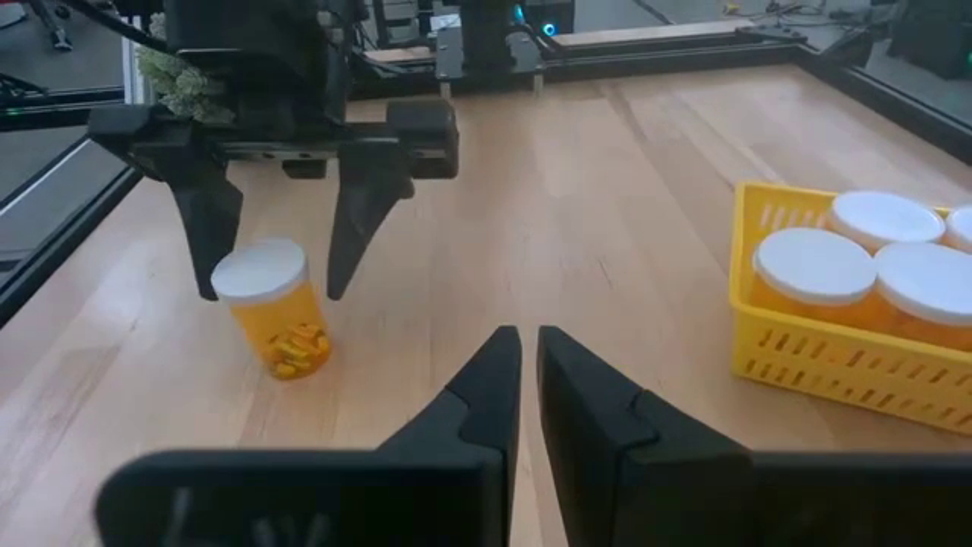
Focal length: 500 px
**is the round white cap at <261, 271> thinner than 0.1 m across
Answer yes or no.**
yes

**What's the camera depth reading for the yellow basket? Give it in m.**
Depth: 0.207 m.

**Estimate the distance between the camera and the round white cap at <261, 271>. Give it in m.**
I'd estimate 0.237 m.

